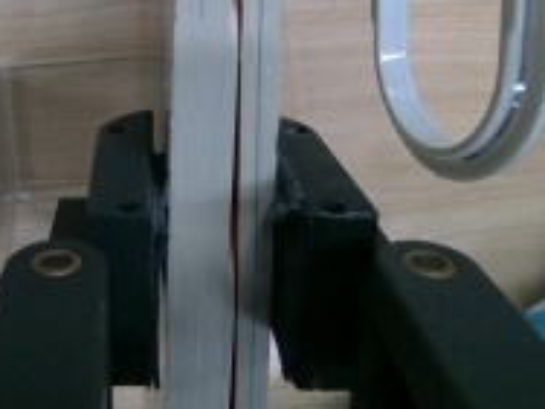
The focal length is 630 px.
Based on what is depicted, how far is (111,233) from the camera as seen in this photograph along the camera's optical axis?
0.08m

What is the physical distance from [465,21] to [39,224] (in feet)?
0.54

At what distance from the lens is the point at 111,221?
0.260ft

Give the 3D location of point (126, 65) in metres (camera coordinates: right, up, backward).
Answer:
(-0.047, 0.045, -0.198)

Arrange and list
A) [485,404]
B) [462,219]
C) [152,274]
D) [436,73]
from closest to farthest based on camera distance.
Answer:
[485,404] → [152,274] → [436,73] → [462,219]

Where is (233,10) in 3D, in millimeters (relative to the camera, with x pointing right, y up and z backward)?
(-5, 26, -84)

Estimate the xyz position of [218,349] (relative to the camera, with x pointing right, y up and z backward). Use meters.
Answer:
(-0.008, -0.021, -0.093)

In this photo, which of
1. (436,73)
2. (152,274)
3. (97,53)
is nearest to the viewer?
(152,274)

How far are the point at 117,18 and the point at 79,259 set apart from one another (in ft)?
0.46

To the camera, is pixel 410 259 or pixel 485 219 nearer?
pixel 410 259

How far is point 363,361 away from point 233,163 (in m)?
0.03

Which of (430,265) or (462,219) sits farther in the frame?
(462,219)

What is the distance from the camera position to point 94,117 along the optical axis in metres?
0.20

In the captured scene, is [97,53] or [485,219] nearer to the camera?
[97,53]

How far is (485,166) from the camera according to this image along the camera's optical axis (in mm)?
99

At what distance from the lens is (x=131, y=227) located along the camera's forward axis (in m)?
0.08

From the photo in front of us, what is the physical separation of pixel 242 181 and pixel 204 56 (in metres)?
0.02

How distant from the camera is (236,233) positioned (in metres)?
0.09

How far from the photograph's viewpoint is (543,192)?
26.9 centimetres

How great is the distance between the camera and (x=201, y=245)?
3.50 inches

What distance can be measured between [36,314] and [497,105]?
67 millimetres

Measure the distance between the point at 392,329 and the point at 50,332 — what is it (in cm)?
3.8

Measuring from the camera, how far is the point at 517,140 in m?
0.09
